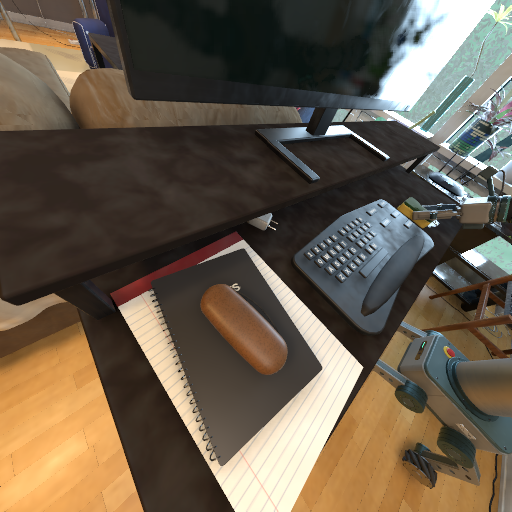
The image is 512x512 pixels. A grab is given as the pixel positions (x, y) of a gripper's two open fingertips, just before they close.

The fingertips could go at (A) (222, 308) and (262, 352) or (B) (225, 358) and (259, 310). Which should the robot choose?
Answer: B

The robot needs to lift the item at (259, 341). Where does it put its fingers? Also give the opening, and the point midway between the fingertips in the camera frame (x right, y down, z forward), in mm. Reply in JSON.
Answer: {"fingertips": [[220, 351], [258, 309]], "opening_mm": 70, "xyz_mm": [-19, 92, 233]}

